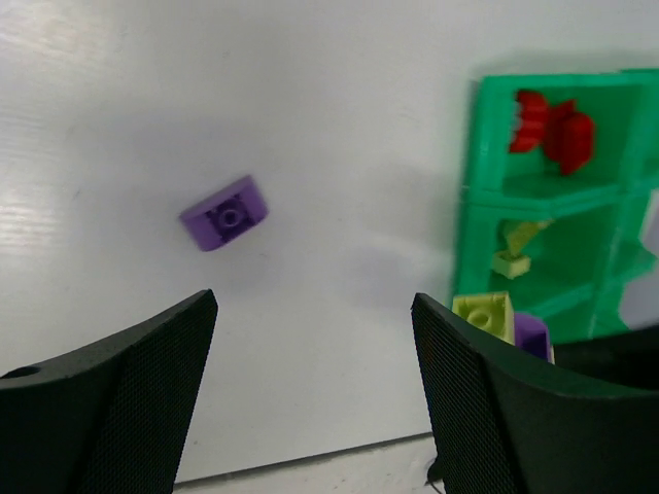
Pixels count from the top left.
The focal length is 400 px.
### After rotating the image 180 degrees, does the purple lego near [220, 218] appear to the left of the yellow-green lego near [486, 314]?
no

### If a laser pointer's dot moved from the yellow-green lego near [486, 314] to the purple lego near [220, 218] on a screen displaying this picture, would it travel right or left?
left

